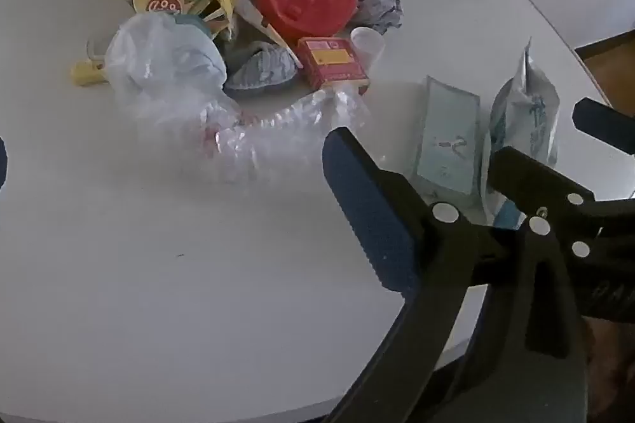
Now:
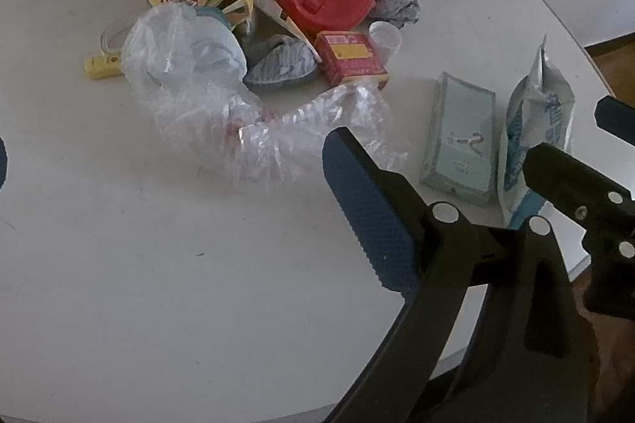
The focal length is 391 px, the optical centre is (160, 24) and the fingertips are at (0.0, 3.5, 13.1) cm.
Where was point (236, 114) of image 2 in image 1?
[213, 119]
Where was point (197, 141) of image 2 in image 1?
[176, 145]
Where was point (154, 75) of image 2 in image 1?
[136, 81]
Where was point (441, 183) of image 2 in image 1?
[423, 186]
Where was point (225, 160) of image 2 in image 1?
[203, 163]
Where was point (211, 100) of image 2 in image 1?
[189, 105]
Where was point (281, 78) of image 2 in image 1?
[262, 83]
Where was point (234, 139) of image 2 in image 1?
[212, 143]
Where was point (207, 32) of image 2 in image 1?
[187, 39]
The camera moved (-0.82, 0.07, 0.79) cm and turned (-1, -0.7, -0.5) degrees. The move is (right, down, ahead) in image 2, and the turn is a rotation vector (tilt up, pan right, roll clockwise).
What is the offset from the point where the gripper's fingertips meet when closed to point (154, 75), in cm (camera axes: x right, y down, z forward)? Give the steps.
Same point in image 1: (136, 81)
Lens distortion: small
Without the rotation = (136, 81) rotated by (1, 0.7, 0.5) degrees = (140, 74)
Shift in x = 140 - 154 = -14 px
Pixels from centre = 140 - 160 = -20 px
Depth = (focal length × move right - pixels from centre × move ahead) / shift = (391 × (-0.82) - (-20) × 0.79) / (-14) = (-320.62 - (-15.8)) / (-14) = -304.82 / (-14) = 21.8 cm
Right of the camera = (x - centre x) × depth / focal length = (154 - 160) × 21.8 / 391 = -0.3 cm
Down from the camera = (y - centre y) × depth / focal length = (75 - 24) × 21.8 / 391 = 2.8 cm
Offset = (right, down, depth) - fingertips = (-0.3, 2.8, 21.8) - (0.0, 3.5, 13.1) = (-0.3, -0.7, 8.7) cm
Between the fingers? no
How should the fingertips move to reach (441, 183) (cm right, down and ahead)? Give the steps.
Same point in image 1: (423, 186)
Lens distortion: too large to triangulate
Estimated depth ≈ 18.3 cm
Right of the camera ≈ 17.6 cm
Down from the camera ≈ 10.0 cm
Offset = (right, down, depth) - fingertips = (17.6, 10.0, 18.3) - (0.0, 3.5, 13.1) = (17.6, 6.5, 5.2) cm
Between the fingers? no
